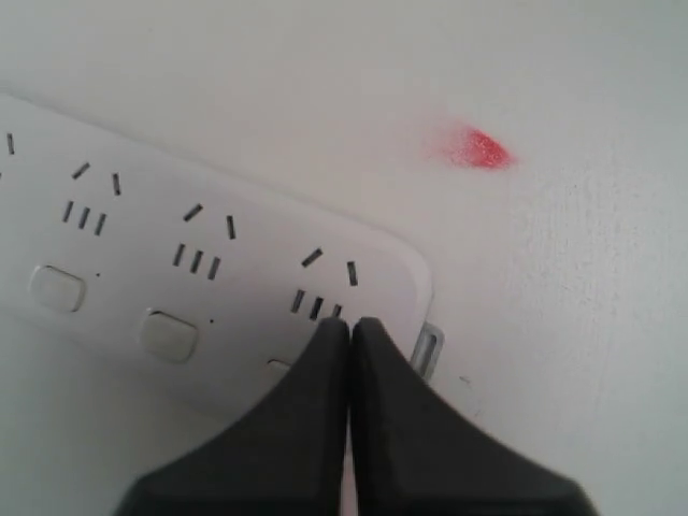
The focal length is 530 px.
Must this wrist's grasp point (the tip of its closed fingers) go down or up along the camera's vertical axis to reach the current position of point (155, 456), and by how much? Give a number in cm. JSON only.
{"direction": "down", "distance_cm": 4.6}

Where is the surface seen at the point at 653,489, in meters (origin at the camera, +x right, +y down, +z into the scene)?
(0.099, 0.082, 0.171)

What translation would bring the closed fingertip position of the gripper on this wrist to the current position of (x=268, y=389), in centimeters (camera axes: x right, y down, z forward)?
(-2.5, 1.5, 4.7)

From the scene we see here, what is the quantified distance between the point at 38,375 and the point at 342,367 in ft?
0.517

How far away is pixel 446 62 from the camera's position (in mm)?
184

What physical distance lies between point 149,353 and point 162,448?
42mm

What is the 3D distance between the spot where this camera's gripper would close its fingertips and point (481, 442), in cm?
5.4

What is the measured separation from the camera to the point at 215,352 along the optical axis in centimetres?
17.0

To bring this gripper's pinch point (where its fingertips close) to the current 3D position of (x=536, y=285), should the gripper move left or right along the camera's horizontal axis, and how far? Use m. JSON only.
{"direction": "right", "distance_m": 0.063}

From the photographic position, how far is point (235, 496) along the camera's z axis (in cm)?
5.2

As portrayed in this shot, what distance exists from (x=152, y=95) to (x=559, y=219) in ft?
0.499

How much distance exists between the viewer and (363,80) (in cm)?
18.8

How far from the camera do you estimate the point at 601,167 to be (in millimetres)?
175

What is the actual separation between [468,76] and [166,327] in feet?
0.431

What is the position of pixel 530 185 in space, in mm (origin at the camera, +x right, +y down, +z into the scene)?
(63, -17, 179)

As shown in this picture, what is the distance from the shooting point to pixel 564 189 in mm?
177

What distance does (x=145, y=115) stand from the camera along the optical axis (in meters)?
0.198

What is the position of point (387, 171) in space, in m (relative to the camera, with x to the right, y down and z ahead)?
(0.016, -0.023, 0.186)

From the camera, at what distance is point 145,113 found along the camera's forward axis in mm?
198

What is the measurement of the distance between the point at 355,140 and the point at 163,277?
0.263ft

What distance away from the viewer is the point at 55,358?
0.199 meters

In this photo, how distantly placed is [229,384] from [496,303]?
0.092 meters
